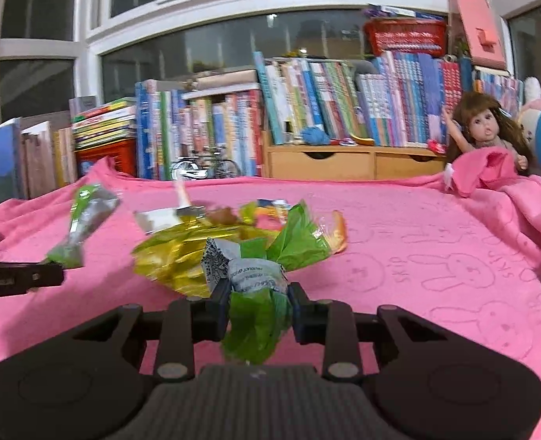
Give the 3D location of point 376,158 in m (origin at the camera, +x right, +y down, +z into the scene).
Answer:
(0.247, -0.142, 0.635)

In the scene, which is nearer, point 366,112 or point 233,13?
point 366,112

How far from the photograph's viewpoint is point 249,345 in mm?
121

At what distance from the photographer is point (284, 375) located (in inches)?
2.12

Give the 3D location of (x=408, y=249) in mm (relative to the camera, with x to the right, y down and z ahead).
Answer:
(172, 36, 336)

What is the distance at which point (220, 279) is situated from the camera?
0.14 m

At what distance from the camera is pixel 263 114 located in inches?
26.99

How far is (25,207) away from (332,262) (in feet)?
2.06

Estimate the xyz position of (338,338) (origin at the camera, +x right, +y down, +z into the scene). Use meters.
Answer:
(0.018, 0.031, 0.072)

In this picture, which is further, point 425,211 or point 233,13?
point 233,13

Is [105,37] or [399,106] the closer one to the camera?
[399,106]

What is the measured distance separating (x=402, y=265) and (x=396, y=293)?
58 mm

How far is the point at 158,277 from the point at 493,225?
0.45 meters

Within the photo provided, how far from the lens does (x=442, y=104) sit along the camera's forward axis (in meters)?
0.58

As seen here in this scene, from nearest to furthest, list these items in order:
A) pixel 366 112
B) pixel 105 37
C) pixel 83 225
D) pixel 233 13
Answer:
1. pixel 83 225
2. pixel 366 112
3. pixel 233 13
4. pixel 105 37

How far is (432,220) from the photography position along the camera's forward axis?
1.338 ft

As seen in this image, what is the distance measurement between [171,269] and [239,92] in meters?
0.55

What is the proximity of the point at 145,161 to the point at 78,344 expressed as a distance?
2.559 ft

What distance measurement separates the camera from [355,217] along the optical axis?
44.6 cm

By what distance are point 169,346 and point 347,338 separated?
0.04m

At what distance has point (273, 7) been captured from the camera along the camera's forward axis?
71.5 centimetres

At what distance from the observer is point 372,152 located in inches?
24.89

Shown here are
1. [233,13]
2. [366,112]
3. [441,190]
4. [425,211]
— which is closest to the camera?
[425,211]
